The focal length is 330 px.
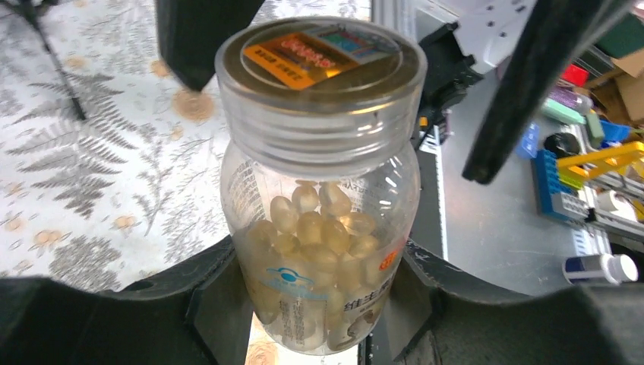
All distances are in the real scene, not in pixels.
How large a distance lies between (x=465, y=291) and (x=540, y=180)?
0.668 meters

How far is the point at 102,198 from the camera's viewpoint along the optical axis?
31.2 centimetres

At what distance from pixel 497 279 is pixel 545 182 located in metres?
0.231

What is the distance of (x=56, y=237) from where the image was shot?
0.287 metres

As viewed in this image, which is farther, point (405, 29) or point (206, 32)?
point (405, 29)

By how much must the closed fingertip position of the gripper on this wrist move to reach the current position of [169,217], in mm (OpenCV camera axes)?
(-155, 14, 183)

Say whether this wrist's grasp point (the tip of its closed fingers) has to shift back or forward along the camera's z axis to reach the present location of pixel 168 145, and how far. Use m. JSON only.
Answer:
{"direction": "forward", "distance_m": 0.205}

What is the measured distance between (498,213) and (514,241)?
5.4 cm

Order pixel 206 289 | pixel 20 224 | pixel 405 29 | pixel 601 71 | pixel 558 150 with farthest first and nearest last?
pixel 601 71 → pixel 558 150 → pixel 405 29 → pixel 20 224 → pixel 206 289

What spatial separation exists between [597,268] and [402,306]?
623mm

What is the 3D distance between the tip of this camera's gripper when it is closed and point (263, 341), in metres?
0.241

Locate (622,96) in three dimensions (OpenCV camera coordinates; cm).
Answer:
(262.4, -78.1, 284.0)

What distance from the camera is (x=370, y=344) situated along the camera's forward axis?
384 mm

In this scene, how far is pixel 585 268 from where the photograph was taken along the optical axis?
1.810 ft

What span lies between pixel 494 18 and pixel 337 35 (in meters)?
0.384

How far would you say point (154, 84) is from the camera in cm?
36.9

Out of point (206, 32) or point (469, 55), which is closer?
point (206, 32)

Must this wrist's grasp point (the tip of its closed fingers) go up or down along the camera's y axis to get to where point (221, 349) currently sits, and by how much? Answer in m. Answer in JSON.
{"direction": "down", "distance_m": 0.025}

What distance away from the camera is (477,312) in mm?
50

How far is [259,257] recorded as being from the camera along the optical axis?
0.079 meters

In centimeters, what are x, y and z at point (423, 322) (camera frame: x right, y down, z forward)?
(2.4, 3.2, 7.7)

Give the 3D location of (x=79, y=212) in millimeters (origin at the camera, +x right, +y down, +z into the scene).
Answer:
(-227, 25, 301)

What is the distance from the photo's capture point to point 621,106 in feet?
9.267

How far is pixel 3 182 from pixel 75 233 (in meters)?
0.072

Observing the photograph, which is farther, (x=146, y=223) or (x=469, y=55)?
(x=469, y=55)

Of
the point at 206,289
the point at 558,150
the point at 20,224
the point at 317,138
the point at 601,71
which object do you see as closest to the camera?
the point at 317,138

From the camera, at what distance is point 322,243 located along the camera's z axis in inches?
2.78
